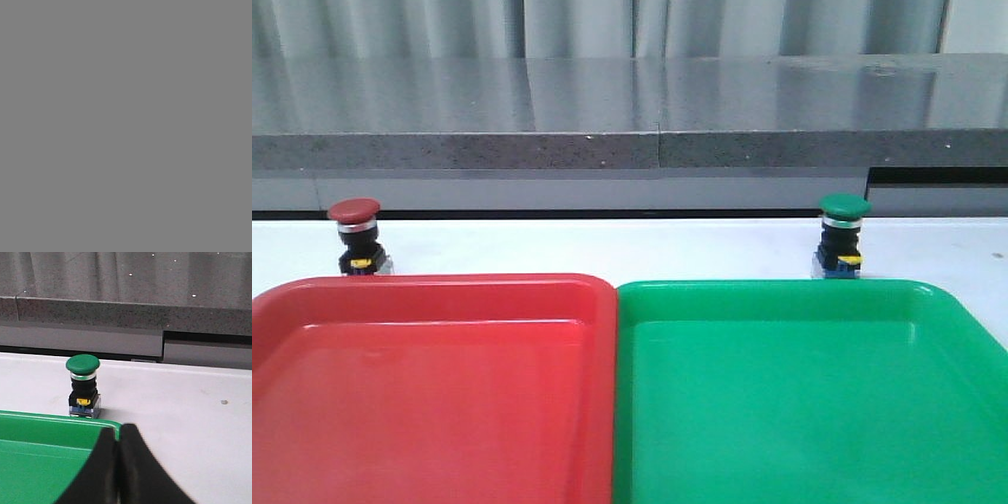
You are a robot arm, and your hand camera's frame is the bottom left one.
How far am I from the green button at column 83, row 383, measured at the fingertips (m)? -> 0.284 metres.
